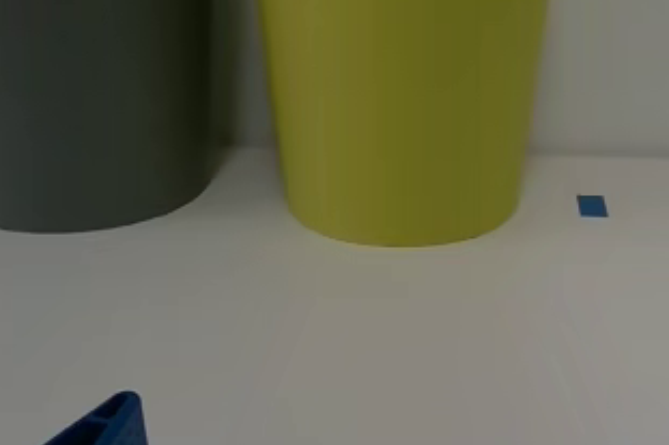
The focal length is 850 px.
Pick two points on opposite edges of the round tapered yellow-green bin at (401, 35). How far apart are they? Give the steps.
Actual span ~ 16.3 cm
Edges: (266, 45), (539, 49)
Span in pixels = sqrt((539 - 266)**2 + (49 - 45)**2) = 273 px
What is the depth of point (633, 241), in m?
0.532
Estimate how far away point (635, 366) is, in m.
0.401
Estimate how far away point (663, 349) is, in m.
0.416
